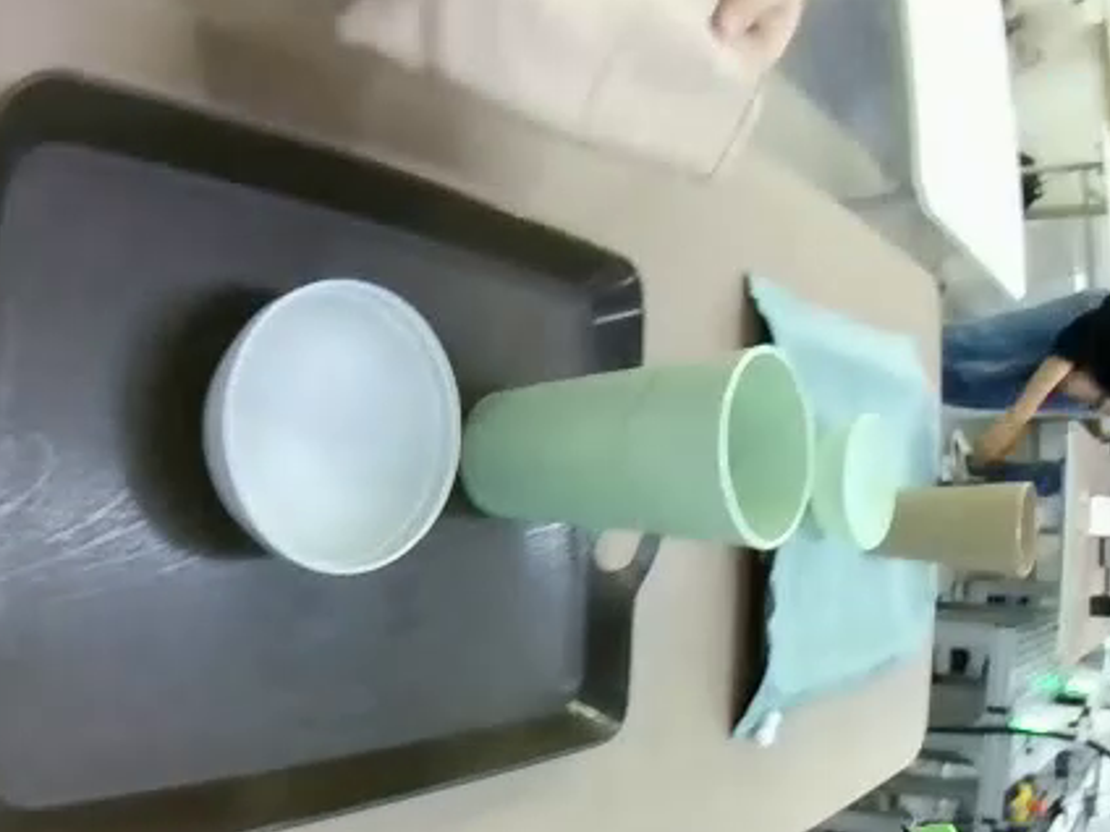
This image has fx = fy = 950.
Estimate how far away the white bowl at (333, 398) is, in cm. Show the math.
True size ≈ 12.6 cm
Opposite edges: (332, 281), (332, 574)
Size in the image = 574 - 281 = 293 px
Distance from the camera = focal length · true size / size in the image = 950 · 12.6 / 293 = 40.9 cm
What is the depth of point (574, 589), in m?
0.643
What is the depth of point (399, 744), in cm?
50.0
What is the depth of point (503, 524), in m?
0.575
